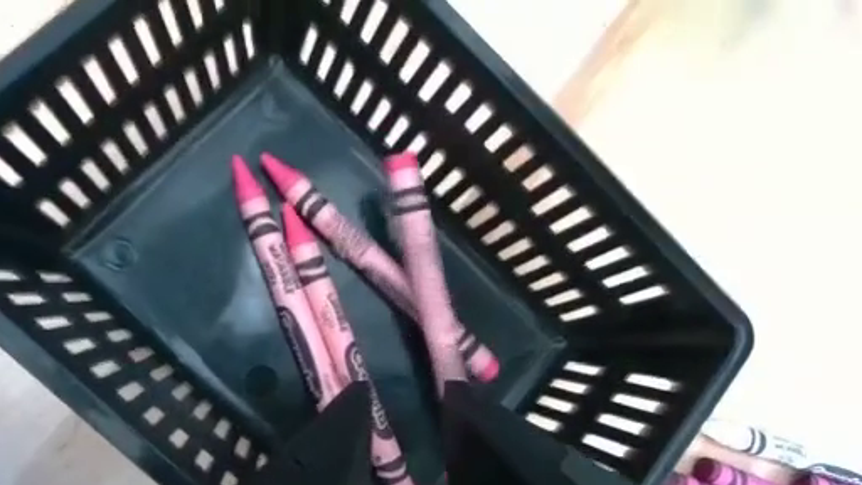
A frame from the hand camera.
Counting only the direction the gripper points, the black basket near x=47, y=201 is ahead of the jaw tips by 3.3 centimetres.
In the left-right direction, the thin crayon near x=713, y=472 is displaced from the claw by 10.6 centimetres to the right.
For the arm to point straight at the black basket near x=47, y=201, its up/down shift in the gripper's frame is 3.4 centimetres up.
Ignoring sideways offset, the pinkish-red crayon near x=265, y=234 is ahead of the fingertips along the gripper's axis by 5.3 centimetres.
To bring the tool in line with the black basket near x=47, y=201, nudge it left.
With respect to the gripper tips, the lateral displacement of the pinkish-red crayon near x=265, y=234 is 3.7 centimetres to the left.
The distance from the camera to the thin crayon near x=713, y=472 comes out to 17.8 centimetres.
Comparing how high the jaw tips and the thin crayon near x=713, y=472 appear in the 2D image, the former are higher.
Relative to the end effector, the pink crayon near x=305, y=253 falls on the left.
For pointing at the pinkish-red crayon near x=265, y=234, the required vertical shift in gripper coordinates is up.
